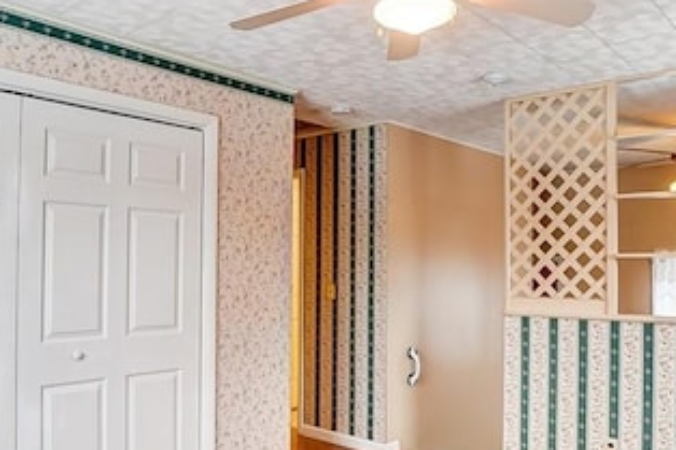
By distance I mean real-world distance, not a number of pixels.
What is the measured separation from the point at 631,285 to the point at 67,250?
4895 mm

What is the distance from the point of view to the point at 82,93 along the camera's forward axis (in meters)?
2.96

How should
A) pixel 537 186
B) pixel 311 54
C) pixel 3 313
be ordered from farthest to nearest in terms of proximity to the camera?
pixel 537 186 > pixel 311 54 > pixel 3 313

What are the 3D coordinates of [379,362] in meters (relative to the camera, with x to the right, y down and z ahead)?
(0.31, 1.01, 4.55)

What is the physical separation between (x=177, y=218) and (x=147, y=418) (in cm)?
100

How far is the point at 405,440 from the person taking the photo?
4.64m

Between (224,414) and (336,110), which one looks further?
(336,110)

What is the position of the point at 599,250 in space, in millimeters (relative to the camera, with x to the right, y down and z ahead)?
(1504, 155, 3599)

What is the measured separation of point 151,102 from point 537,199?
2.27 metres

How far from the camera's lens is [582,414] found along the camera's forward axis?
3.57 meters

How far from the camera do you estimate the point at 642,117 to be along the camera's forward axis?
13.8 feet

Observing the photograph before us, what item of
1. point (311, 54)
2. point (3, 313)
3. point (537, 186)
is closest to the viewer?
point (3, 313)

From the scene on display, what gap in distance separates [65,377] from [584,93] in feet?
10.2

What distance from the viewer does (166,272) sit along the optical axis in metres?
3.21

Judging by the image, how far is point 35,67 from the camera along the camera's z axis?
2831 millimetres

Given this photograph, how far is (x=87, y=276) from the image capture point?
293cm

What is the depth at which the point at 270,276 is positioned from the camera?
3.74 m

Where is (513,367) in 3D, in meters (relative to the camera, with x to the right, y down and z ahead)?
(1.10, 0.89, 3.88)

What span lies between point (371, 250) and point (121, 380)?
7.00 ft

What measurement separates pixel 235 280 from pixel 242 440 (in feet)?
2.93

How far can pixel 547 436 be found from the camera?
3687 mm

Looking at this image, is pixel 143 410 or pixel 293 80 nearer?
pixel 143 410

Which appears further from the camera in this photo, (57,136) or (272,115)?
(272,115)
